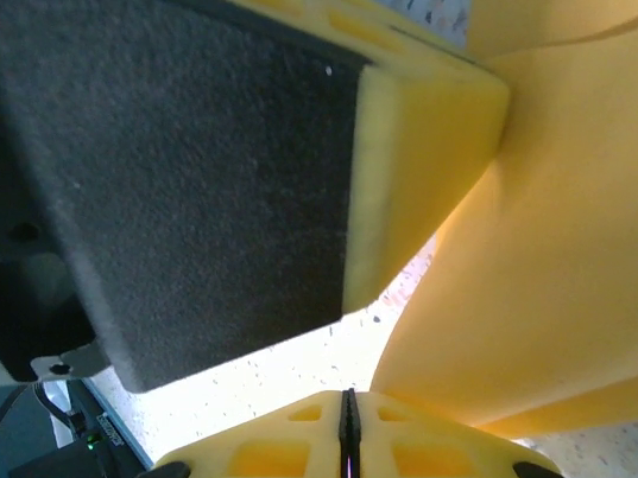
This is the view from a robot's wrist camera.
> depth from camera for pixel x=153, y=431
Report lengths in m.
about 0.286 m
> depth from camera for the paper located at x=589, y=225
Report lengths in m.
about 0.070 m
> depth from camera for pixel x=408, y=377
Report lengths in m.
about 0.102 m
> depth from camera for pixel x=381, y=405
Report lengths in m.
about 0.081 m
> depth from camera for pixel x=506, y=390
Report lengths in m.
about 0.085 m
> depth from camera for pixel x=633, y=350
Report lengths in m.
about 0.068 m
